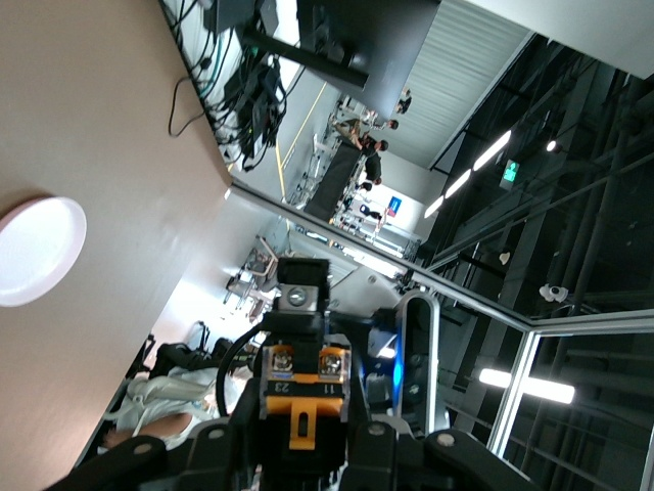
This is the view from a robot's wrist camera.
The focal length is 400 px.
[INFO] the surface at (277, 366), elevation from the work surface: 44 cm.
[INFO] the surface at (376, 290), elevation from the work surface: 48 cm.
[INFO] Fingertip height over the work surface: 45 cm.
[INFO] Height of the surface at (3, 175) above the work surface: 0 cm.
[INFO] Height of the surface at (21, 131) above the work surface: 0 cm.
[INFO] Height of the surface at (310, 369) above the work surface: 45 cm.
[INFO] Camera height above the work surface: 44 cm.
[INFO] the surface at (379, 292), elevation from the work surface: 49 cm.
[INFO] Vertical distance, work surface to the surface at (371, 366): 50 cm.
